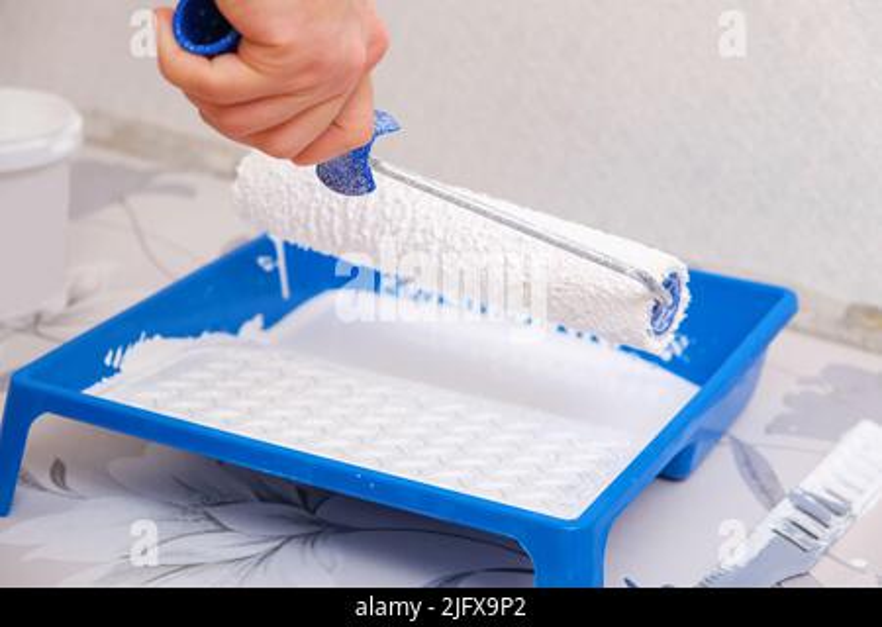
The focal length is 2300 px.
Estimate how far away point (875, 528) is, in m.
1.045
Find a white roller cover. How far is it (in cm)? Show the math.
Pixel: (467, 247)
Opposite edges: (236, 185), (683, 314)
Size in the image = √((683 - 236)² + (314 - 185)²) = 465 px
True size ≈ 22.0 cm
Depth = focal length × true size / size in the image = 2300 × 22.0 / 465 = 108.8 cm
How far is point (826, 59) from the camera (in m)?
1.165
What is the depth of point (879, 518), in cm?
105.3
